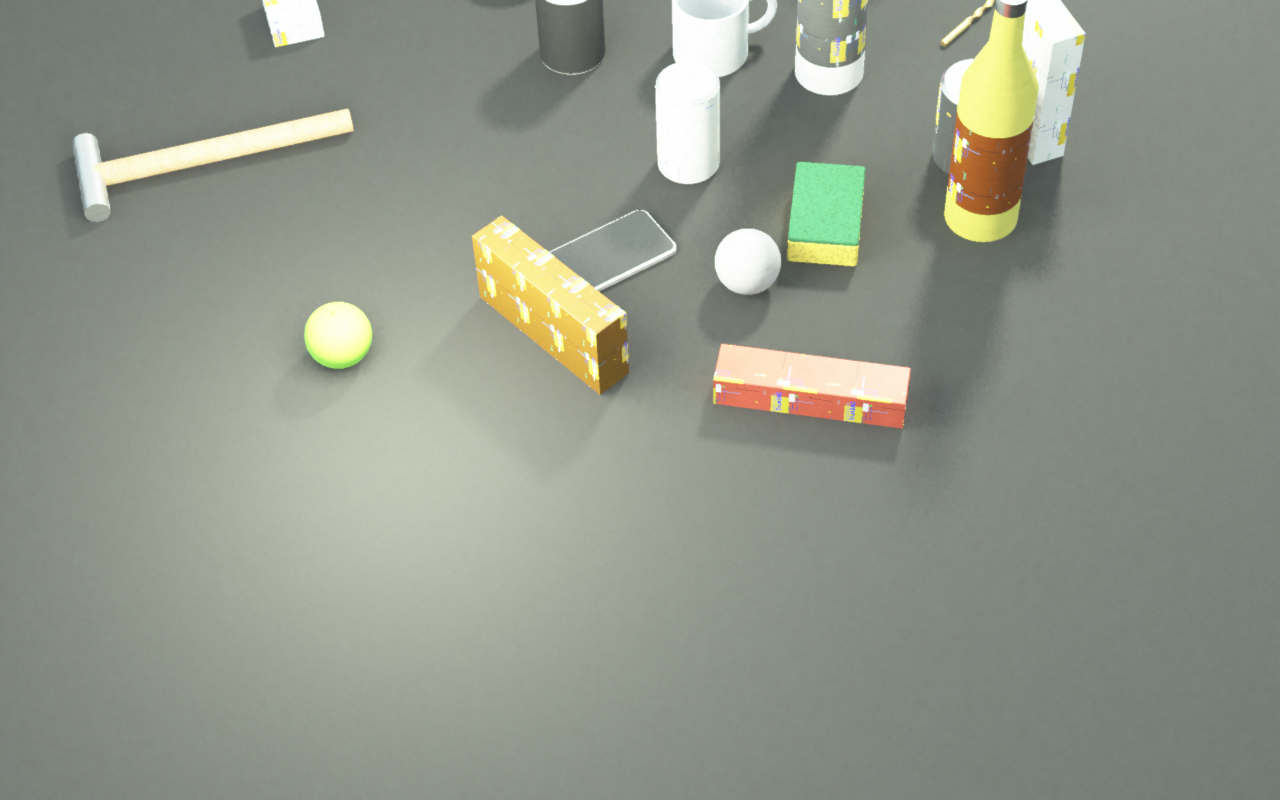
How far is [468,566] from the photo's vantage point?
1954 millimetres

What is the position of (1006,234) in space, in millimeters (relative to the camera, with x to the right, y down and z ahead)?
(381, -172, 2190)

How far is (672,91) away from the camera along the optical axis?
2164mm

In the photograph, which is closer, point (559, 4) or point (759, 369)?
point (759, 369)

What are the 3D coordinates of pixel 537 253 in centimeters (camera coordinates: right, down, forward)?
(-10.1, -14.4, 206.9)

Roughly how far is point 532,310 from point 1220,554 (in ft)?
2.28

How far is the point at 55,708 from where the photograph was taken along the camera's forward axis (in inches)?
73.71

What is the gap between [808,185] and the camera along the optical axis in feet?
7.20

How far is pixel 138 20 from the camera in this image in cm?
243.8

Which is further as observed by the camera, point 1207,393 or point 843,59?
point 843,59

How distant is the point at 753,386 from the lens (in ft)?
6.67

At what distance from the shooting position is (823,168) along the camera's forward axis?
220.9 centimetres

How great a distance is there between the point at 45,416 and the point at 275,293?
0.860 feet

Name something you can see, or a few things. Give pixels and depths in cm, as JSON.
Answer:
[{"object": "can", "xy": [688, 122], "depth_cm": 217.4}, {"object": "ball", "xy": [747, 261], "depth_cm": 210.1}]

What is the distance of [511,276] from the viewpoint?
2071 mm

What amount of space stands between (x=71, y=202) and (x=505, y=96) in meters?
0.48

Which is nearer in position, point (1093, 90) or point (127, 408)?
point (127, 408)

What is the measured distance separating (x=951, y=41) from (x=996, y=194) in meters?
0.31
